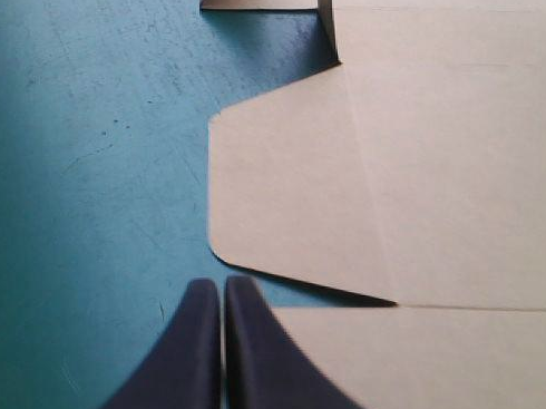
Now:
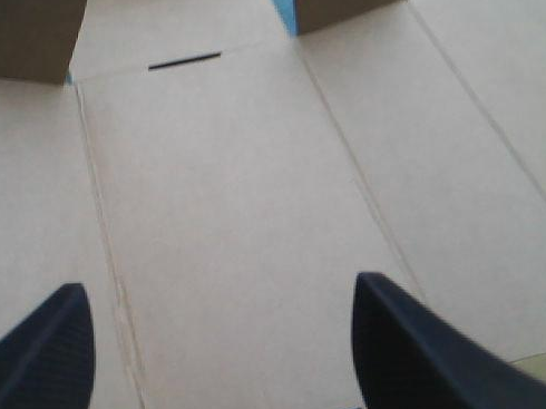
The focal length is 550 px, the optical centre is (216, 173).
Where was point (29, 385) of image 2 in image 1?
on the gripper
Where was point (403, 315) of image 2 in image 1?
on the gripper
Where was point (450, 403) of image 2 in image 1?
on the gripper
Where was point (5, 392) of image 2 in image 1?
on the gripper
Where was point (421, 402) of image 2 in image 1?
on the gripper
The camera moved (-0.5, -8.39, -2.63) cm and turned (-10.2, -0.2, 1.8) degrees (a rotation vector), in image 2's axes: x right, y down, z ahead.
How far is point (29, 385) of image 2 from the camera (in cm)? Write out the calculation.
Match in image 1: it moves with the camera, so can't triangulate
Depth ~ 8.4 cm
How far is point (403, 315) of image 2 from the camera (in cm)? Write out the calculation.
Match in image 1: it moves with the camera, so can't triangulate
Depth ~ 9.6 cm
